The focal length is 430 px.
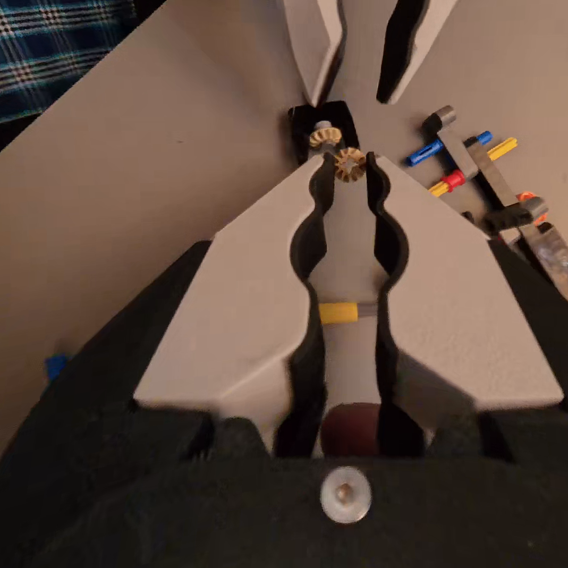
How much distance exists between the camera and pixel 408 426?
15.3cm

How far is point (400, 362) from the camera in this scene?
0.07m

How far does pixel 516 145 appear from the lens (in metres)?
0.17

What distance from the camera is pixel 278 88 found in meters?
0.16

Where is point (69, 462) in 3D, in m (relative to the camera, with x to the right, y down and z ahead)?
(-0.027, 0.022, 0.067)

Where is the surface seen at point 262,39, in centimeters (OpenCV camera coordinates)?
(-0.9, -10.1, 16.3)

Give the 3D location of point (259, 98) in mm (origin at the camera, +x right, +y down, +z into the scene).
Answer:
(-9, -75, 162)

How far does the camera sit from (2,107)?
7.37 inches

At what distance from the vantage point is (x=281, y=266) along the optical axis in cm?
8.9

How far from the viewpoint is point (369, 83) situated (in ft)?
0.55

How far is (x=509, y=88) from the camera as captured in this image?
0.564 feet

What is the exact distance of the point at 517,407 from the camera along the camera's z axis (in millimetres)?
63
